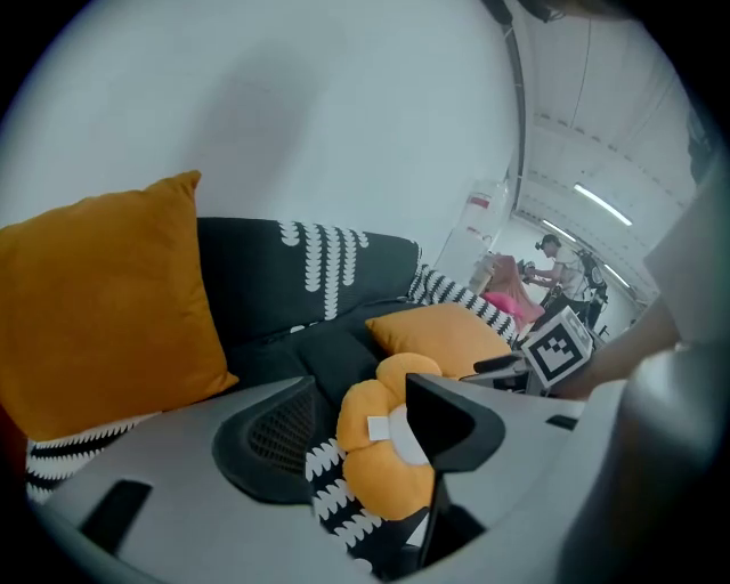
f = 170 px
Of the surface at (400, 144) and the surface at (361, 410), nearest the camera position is the surface at (361, 410).
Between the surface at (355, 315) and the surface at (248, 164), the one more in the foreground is the surface at (248, 164).
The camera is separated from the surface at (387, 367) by 342 millimeters.
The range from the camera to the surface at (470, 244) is 1154 millimeters.
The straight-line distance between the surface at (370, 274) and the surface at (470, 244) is 992 millimeters.
